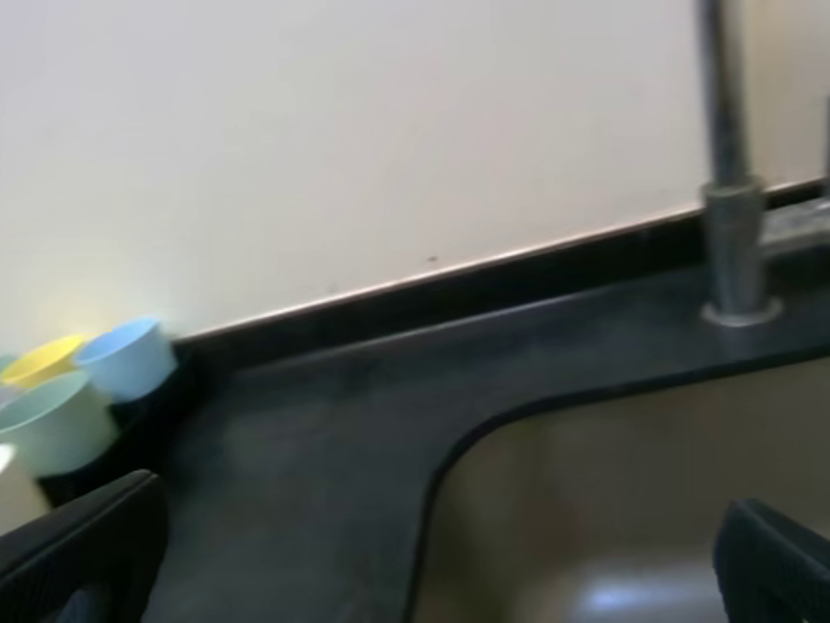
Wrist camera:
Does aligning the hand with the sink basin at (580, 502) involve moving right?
Yep

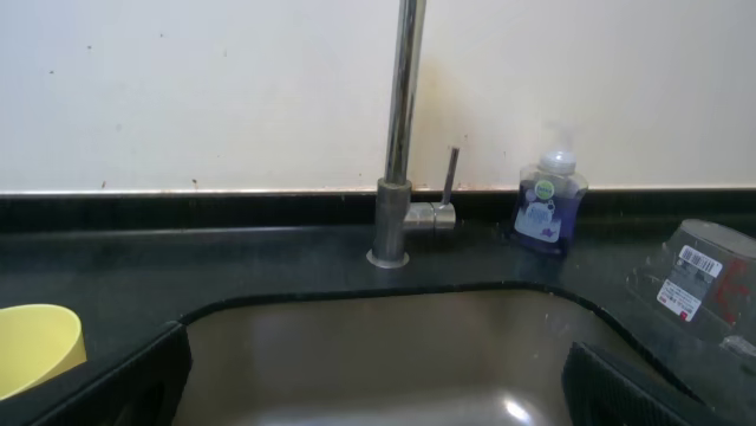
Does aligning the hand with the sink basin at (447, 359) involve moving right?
Yep

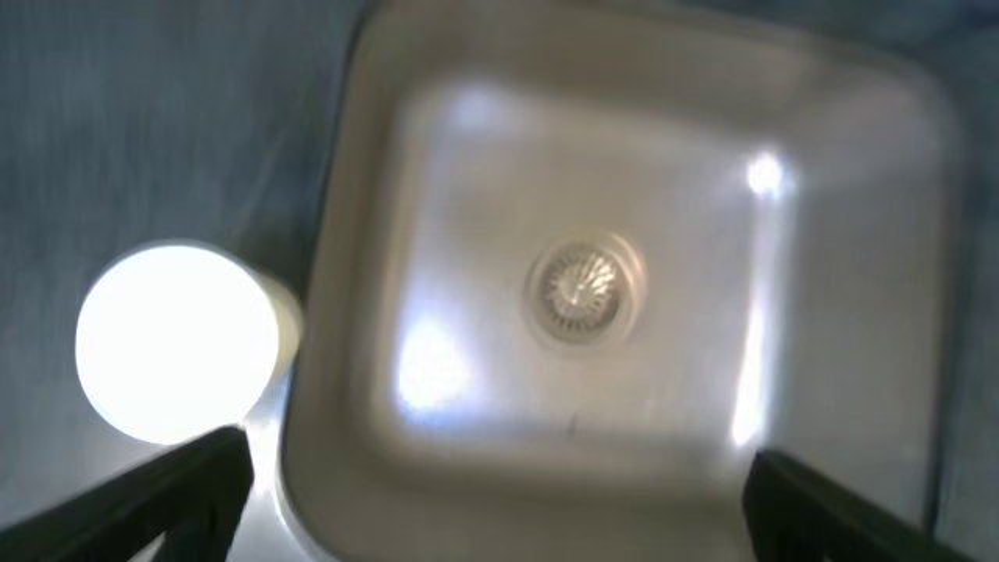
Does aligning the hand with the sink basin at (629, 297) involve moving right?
Yep

